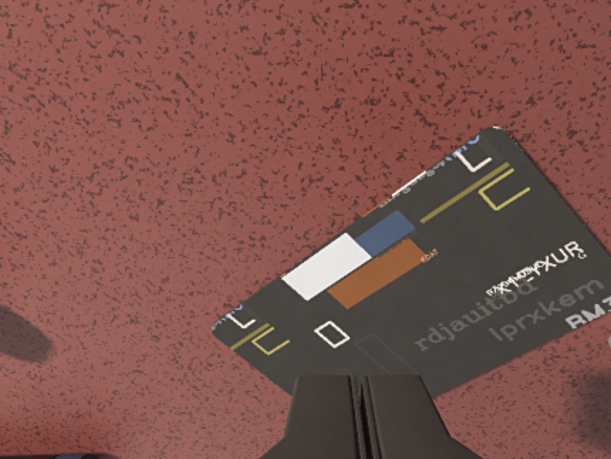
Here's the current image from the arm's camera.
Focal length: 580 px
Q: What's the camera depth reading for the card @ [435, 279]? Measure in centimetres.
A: 13.1
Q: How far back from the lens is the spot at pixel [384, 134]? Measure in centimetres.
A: 11.4
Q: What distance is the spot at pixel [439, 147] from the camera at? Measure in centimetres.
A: 11.4
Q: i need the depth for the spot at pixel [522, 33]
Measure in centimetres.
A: 10.1
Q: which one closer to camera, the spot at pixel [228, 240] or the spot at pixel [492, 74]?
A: spot at pixel [492, 74]
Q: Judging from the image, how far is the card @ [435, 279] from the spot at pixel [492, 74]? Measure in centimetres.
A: 4.7
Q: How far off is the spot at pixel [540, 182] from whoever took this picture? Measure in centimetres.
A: 11.5
